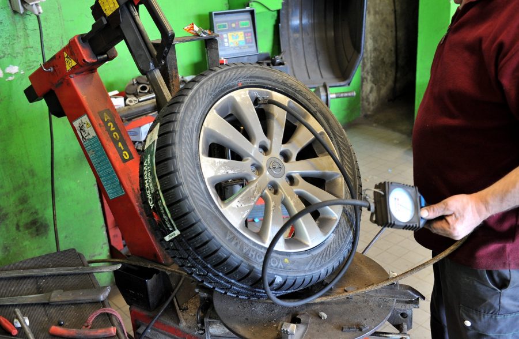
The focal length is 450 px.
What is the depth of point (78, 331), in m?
1.16
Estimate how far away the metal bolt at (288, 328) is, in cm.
114.3
